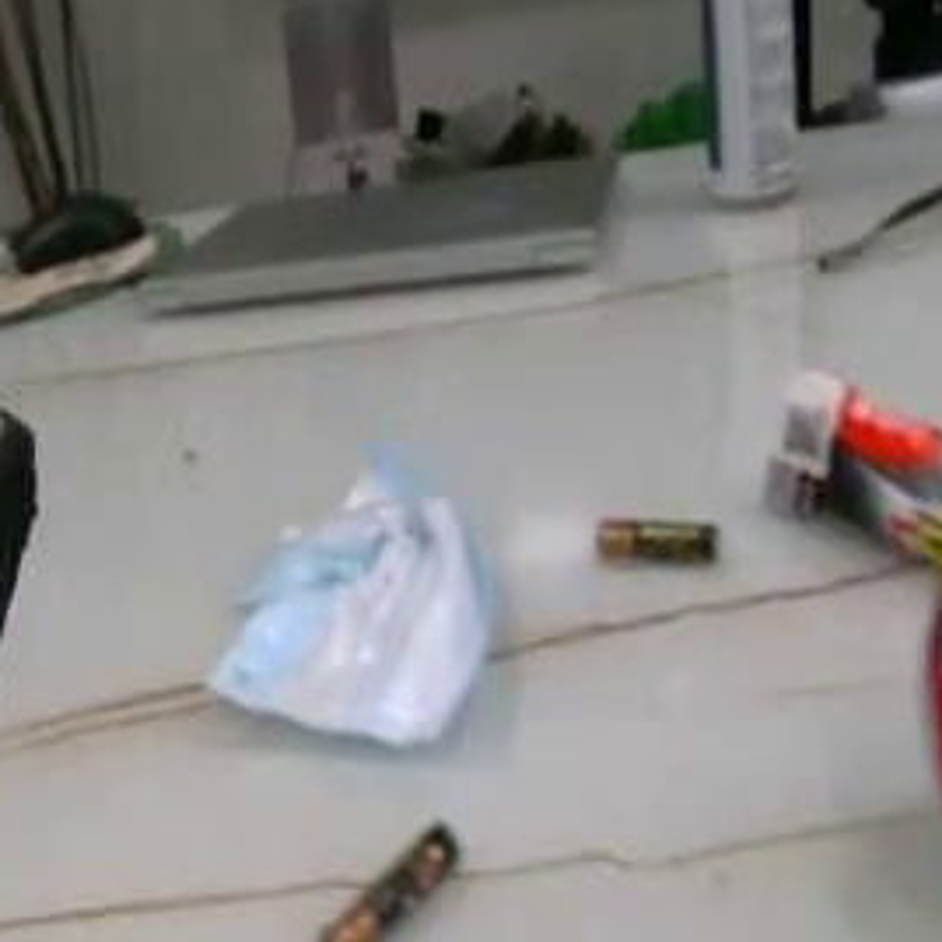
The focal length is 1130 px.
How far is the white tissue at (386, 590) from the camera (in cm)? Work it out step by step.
Actual size ≈ 9.0 cm
Edge pixels: (317, 730), (435, 495)
Size in pixels = √((435 - 317)² + (730 - 495)²) = 263 px
Depth = focal length × actual size / size in pixels = 1130 × 9.0 / 263 = 38.7 cm
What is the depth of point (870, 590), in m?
0.362
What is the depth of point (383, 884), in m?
0.279
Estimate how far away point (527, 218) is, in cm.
70.0
